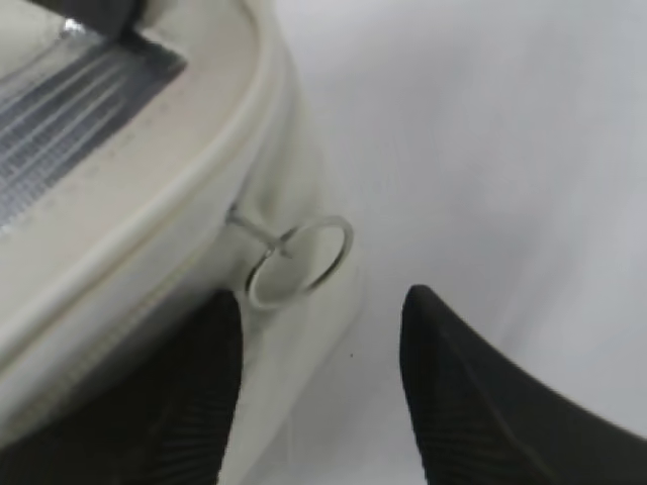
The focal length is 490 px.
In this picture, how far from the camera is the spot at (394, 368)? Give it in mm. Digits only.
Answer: 156
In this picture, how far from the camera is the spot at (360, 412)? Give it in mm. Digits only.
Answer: 152
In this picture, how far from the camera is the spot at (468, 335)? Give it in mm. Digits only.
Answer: 93
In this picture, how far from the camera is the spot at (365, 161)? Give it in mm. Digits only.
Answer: 180
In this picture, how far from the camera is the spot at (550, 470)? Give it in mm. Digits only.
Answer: 55
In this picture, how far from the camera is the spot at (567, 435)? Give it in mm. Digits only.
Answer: 63
